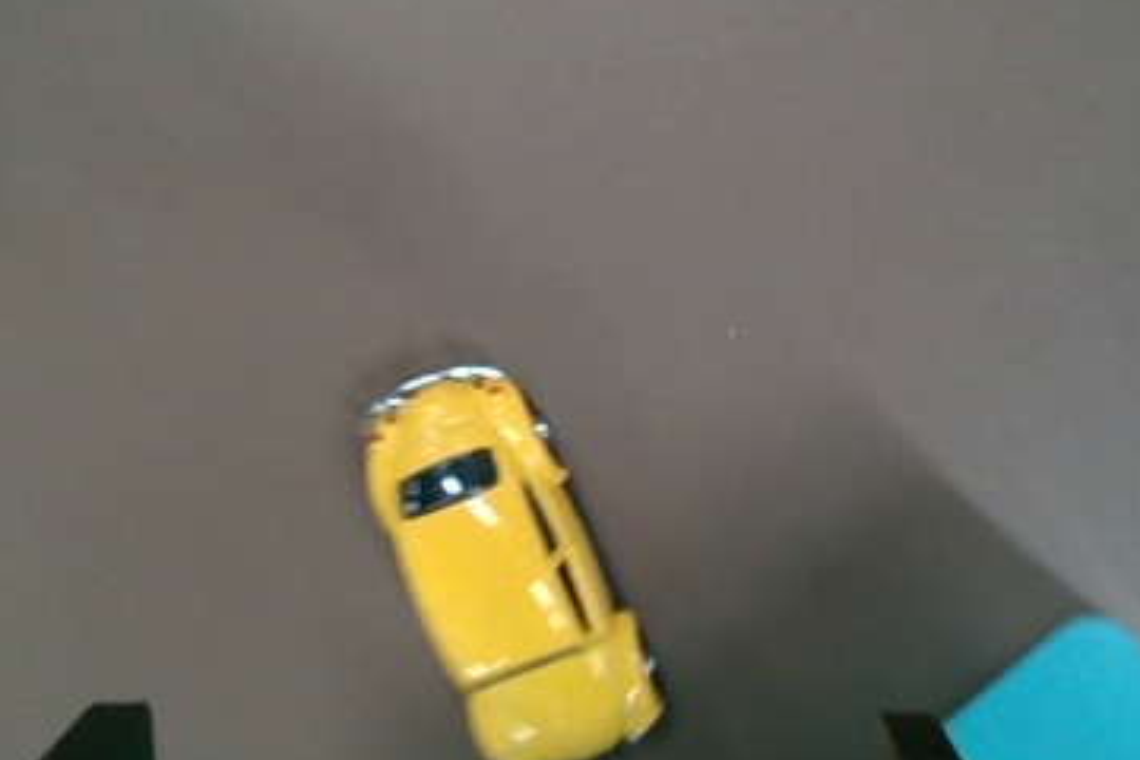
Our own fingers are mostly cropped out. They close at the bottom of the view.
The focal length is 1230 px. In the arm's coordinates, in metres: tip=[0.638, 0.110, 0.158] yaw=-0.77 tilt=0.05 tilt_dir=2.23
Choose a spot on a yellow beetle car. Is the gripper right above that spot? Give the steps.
Yellow beetle car: pixel (546, 660)
Where the gripper would land: (592, 452)
Gap right in the picture ≈ -0.011 m
Gap up in the picture ≈ -0.045 m
Picture right, in the arm's axes = (cos(yaw), sin(yaw)) = (cos(-0.77), sin(-0.77)) = (0.718, -0.696)
Picture up, in the arm's axes = (-sin(yaw), cos(yaw)) = (0.696, 0.718)
Move = gap right · picture right + gap up · picture up = -0.011 · (0.718, -0.696) + (-0.045) · (0.696, 0.718) = (-0.039, -0.025) m
Goal = tip + move = (0.638, 0.110) + (-0.039, -0.025) = (0.599, 0.085) m
Length of the move = √((-0.039)² + (-0.025)²) = 0.046 m
Lined up (within 0.02 m)? 0.046 ≥ 0.02, so no
